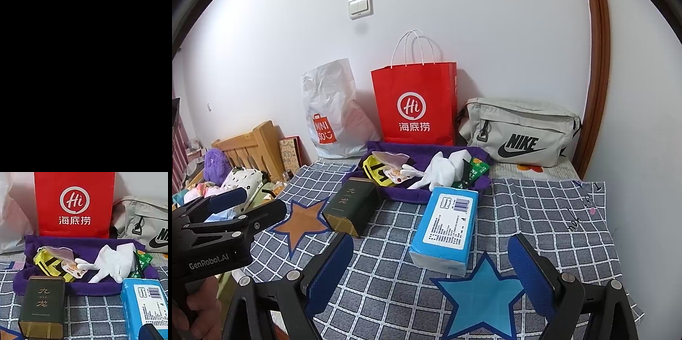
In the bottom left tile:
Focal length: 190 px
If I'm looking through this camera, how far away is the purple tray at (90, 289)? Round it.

Approximately 16 in.

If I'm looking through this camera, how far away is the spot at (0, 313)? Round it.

Approximately 14 in.

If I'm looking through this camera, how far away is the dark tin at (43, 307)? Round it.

Approximately 12 in.

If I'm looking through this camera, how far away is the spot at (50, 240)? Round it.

Approximately 22 in.

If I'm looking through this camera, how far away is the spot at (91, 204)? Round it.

Approximately 21 in.

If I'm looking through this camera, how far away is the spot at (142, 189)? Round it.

Approximately 25 in.

